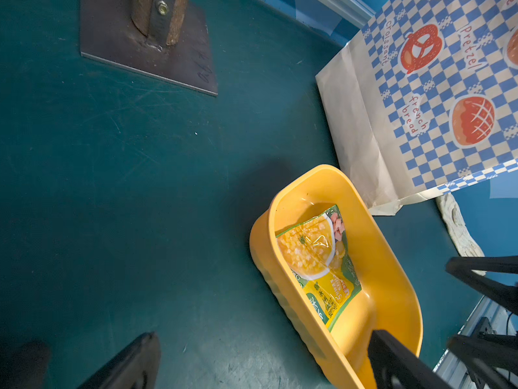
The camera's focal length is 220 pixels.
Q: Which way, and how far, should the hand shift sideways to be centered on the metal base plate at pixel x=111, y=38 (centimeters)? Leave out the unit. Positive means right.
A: -16.3
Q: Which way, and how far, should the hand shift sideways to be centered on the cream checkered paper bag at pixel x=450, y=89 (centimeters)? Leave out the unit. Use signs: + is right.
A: 23.1
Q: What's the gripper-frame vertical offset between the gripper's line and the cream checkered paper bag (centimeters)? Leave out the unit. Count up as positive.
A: 8.6
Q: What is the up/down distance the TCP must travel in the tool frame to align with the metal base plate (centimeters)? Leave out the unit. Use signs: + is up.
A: 13.1
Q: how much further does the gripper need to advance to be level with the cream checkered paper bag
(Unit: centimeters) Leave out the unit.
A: 24.3
